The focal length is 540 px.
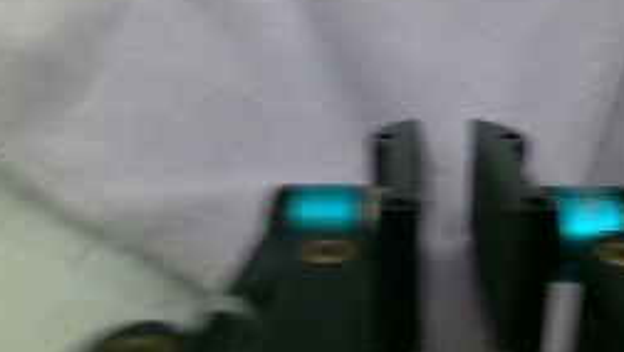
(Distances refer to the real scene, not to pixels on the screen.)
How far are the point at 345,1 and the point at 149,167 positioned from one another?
77mm

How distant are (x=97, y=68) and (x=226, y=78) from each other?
3.2 centimetres

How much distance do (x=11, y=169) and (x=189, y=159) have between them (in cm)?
3.8

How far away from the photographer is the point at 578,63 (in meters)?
0.143

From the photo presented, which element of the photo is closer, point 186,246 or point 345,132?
point 186,246

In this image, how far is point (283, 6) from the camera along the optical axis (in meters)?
0.161

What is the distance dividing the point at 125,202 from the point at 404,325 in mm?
66

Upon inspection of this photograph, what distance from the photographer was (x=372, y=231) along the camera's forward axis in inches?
3.17

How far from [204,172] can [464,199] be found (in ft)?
0.200

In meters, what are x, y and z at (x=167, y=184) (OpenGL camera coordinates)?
(-0.031, -0.002, -0.126)

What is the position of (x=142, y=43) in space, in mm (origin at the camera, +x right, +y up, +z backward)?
(-45, 36, -152)

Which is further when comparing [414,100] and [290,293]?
[414,100]

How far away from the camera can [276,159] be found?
0.134 meters

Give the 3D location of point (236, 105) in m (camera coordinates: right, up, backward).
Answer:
(-0.019, 0.018, -0.142)

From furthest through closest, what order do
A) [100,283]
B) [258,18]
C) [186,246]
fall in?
[258,18]
[100,283]
[186,246]

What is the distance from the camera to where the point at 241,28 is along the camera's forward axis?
0.514ft

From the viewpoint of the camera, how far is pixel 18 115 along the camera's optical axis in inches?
5.22

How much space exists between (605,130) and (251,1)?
0.355ft

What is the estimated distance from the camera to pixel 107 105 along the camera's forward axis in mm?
139

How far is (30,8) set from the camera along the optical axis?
152 millimetres

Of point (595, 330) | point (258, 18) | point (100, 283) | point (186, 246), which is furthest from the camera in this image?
point (258, 18)

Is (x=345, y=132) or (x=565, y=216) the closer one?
(x=565, y=216)

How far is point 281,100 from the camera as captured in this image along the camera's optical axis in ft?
0.472
